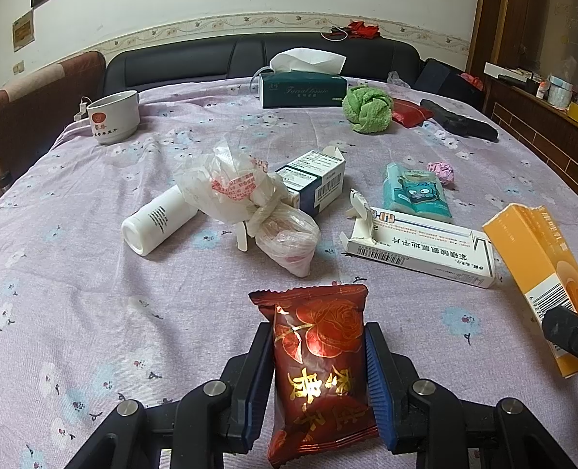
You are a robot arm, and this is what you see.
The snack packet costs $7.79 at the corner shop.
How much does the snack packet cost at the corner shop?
$7.79
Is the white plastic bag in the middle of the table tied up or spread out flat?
The white plastic bag is tied up in a bunch.
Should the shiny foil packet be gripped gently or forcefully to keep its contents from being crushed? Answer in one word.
Gently
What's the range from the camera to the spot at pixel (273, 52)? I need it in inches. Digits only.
51.1
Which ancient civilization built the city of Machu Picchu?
The Inca
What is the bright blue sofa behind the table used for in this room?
The sofa behind the table is not bright blue; it is black, and its use isn't shown.
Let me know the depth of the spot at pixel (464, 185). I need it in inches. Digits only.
11.4
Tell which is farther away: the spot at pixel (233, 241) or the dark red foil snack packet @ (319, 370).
spot at pixel (233, 241)
